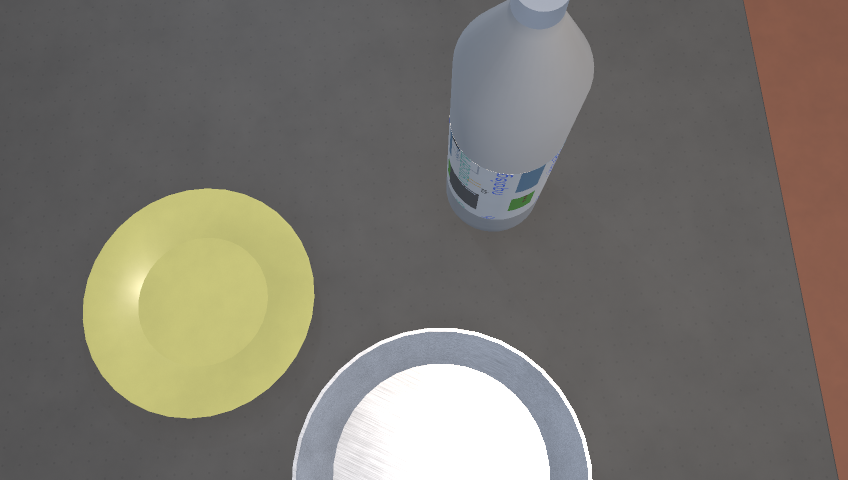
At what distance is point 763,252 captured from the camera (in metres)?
0.62

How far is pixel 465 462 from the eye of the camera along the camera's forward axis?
22.53 inches

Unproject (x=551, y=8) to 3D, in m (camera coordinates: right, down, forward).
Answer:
(0.064, -0.117, 0.335)

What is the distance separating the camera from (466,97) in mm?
407

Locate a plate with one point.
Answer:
(198,303)

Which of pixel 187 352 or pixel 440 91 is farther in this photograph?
pixel 440 91

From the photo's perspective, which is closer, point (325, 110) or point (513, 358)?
point (513, 358)

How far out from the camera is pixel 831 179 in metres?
1.46

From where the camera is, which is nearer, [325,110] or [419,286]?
[419,286]

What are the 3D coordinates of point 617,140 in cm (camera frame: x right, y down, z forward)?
(18.9, -9.7, 65.0)

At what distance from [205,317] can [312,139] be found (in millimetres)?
198

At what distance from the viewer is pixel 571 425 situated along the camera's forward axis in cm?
54.4

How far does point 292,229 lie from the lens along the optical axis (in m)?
0.61

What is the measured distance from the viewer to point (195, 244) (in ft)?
2.05

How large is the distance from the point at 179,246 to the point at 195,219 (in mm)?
29

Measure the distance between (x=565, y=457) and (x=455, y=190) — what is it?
0.24 m

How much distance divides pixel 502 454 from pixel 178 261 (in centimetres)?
34.3

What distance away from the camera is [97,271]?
60.9 centimetres
